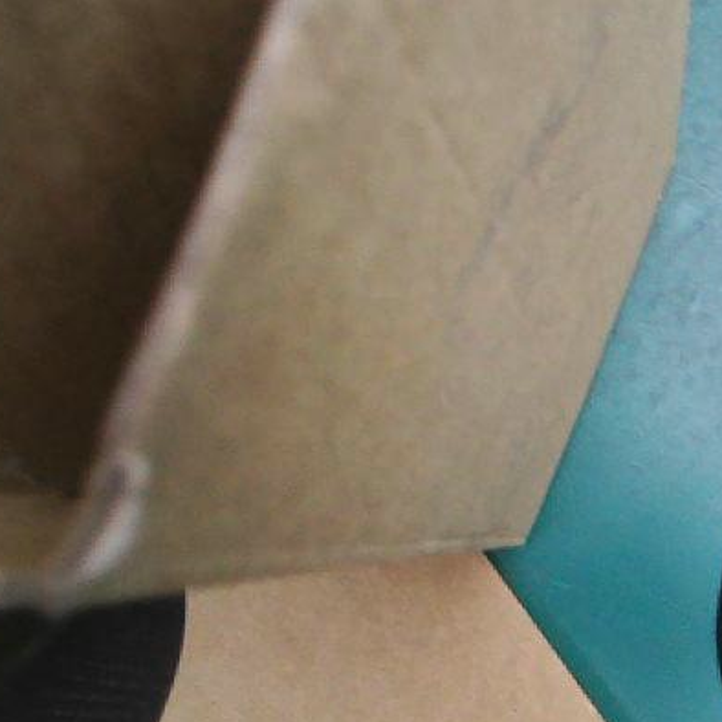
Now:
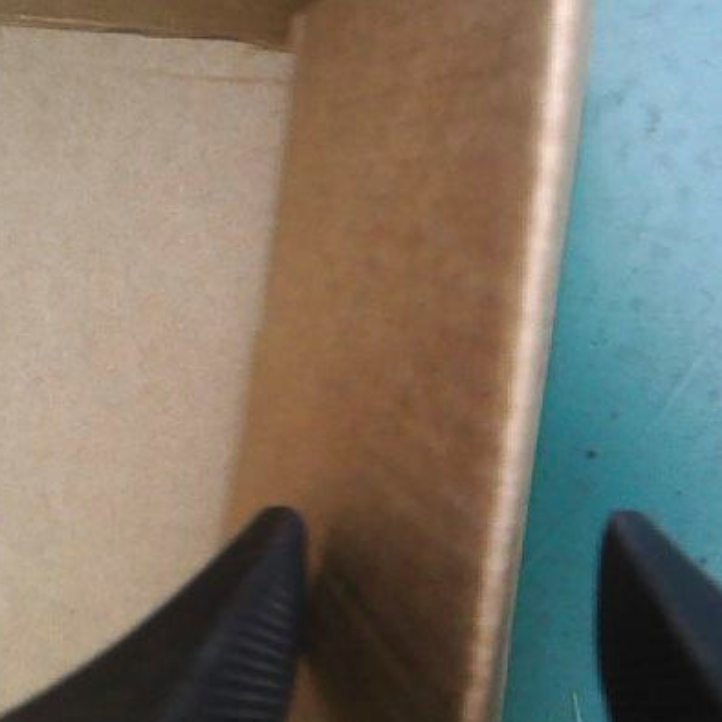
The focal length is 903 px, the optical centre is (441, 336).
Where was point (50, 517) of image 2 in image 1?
out of view
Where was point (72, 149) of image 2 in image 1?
out of view
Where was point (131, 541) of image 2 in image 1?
out of view
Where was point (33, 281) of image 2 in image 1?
out of view
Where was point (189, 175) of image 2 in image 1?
out of view
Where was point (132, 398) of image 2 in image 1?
out of view
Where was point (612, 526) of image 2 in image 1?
on the gripper
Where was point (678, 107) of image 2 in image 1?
out of view
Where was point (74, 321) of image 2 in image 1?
out of view
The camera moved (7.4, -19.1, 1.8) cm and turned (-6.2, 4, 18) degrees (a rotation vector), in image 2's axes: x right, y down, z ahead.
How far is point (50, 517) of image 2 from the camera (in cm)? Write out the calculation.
Match in image 1: out of view, so can't triangulate
Estimated depth: about 21.1 cm
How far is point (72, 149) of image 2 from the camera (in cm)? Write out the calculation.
Match in image 1: out of view, so can't triangulate
Estimated depth: about 20.9 cm
